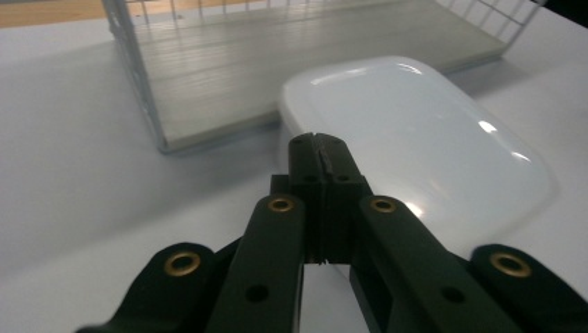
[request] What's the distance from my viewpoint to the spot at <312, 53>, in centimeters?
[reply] The depth is 28.0 centimeters.
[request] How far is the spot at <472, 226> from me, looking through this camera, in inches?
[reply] 6.0 inches from the camera.
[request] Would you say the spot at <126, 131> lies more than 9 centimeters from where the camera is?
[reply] yes
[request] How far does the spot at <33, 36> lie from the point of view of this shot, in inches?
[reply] The camera is 10.3 inches from the spot at <33, 36>.
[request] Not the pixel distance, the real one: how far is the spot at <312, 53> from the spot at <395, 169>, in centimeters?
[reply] 15.9 centimeters or so.
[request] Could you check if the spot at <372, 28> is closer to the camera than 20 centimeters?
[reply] no
